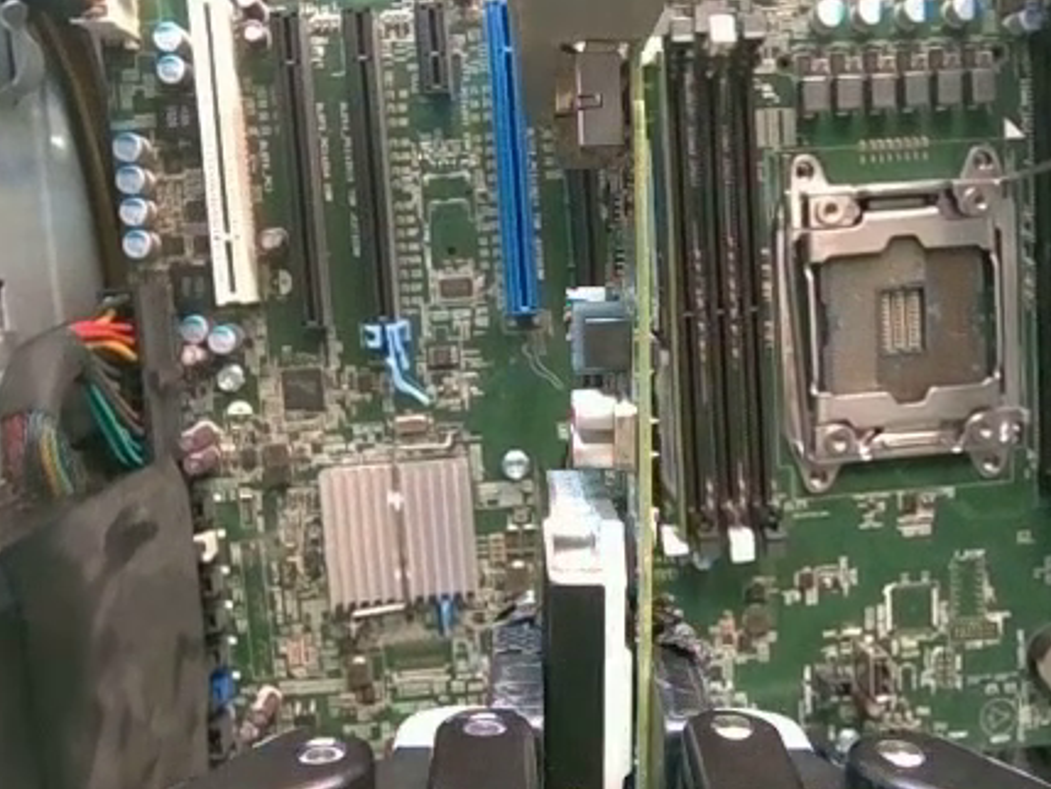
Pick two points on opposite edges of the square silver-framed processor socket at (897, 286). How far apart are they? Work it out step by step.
True size: about 8.4 cm
Edge pixels: (892, 182), (907, 456)
Size in pixels = sqrt((907 - 892)^2 + (456 - 182)^2) = 274 px
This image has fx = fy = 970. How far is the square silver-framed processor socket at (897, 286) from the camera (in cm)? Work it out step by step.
Depth = focal length * true size / size in pixels = 970 * 8.4 / 274 = 29.7 cm
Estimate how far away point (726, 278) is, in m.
0.289
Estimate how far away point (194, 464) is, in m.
0.275
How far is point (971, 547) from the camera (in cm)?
30.5
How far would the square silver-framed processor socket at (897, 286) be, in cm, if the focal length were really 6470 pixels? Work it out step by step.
Depth = focal length * true size / size in pixels = 6470 * 8.4 / 274 = 198.4 cm
